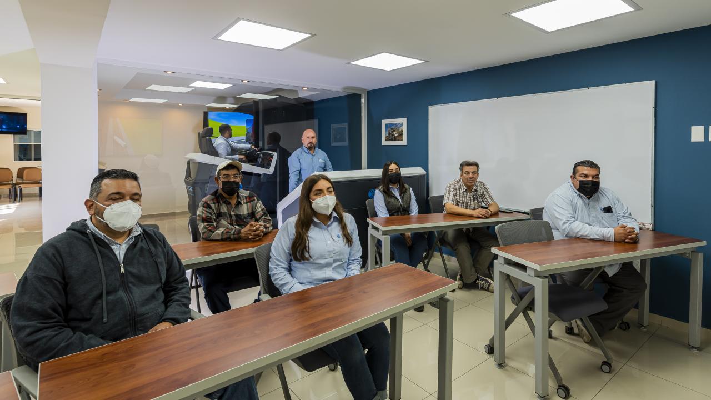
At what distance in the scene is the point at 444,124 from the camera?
17.1ft

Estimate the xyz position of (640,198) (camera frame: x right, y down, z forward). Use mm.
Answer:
(2631, -18, 3488)

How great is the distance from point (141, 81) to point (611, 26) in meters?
4.64

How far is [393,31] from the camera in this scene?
10.5 feet

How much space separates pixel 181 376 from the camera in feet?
3.62

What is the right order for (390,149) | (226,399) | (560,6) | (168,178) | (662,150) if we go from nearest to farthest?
(226,399) < (560,6) < (662,150) < (168,178) < (390,149)

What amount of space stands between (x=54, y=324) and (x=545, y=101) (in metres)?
4.48

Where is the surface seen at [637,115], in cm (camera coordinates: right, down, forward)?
(258, -78, 345)

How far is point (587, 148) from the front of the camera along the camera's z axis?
3.83 metres

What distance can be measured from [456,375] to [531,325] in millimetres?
605

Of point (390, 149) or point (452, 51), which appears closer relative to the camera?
point (452, 51)

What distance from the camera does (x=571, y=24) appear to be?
3.04 m

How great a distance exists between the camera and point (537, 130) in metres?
4.24

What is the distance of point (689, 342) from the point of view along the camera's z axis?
2938 mm

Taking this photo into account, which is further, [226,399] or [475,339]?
[475,339]

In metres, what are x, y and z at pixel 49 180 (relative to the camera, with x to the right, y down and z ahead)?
(-2.83, -0.18, 3.50)

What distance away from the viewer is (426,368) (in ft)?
8.54

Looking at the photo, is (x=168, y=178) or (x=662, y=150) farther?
(x=168, y=178)

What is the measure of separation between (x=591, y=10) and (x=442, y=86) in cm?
248

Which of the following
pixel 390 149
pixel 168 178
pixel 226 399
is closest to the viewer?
pixel 226 399

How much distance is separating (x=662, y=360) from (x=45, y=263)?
3.77 m

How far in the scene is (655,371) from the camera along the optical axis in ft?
8.50

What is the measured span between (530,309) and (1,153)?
1353cm
